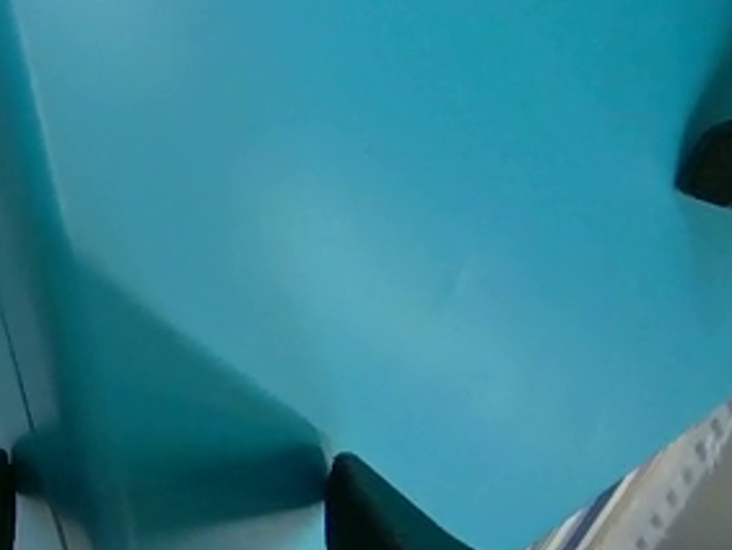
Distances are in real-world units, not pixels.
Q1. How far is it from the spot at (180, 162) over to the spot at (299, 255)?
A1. 2.3 cm

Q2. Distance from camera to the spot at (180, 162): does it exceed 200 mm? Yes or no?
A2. No

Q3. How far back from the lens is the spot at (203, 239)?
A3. 11.8 cm

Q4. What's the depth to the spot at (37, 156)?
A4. 10.0 cm

